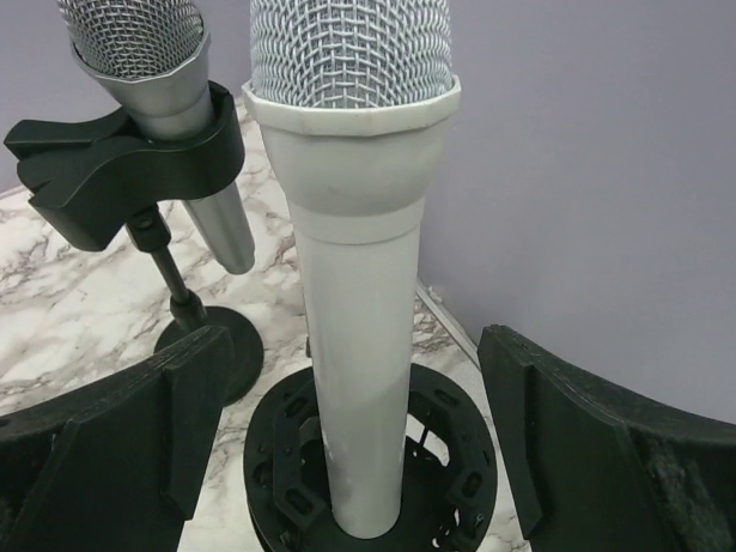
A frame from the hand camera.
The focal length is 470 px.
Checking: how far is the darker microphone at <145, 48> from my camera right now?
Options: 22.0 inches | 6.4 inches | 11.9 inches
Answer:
6.4 inches
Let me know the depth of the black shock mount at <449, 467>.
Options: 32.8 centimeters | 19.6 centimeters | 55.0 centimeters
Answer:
19.6 centimeters
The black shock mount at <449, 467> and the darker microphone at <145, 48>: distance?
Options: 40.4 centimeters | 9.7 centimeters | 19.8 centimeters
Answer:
19.8 centimeters
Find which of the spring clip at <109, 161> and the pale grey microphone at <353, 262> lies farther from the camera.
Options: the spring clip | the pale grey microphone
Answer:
the spring clip
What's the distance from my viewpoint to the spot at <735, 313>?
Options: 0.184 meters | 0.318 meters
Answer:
0.318 meters
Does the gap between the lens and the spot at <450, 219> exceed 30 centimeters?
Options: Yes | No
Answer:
Yes
